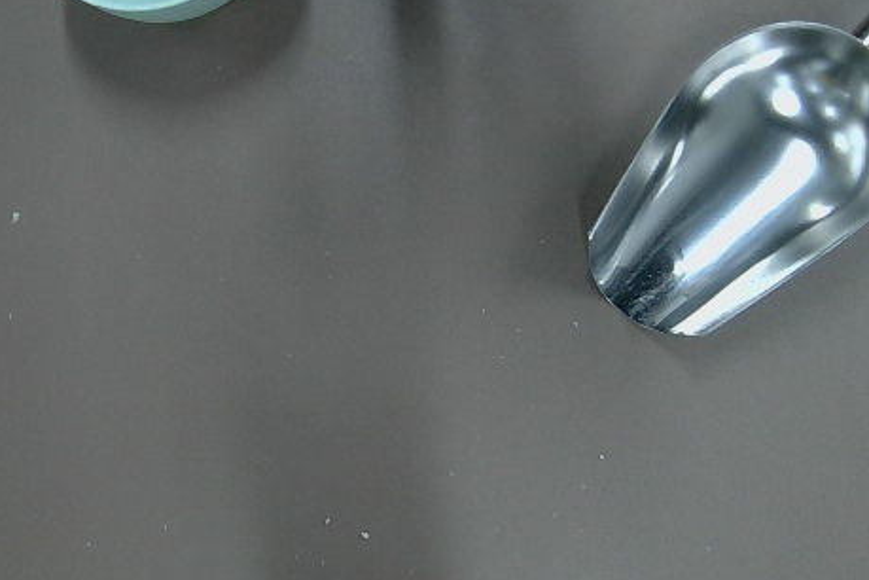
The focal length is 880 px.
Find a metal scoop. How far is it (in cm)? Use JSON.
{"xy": [779, 150], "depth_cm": 39.0}
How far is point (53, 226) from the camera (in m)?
0.46
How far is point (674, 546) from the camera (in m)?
0.40
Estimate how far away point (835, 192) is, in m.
0.38
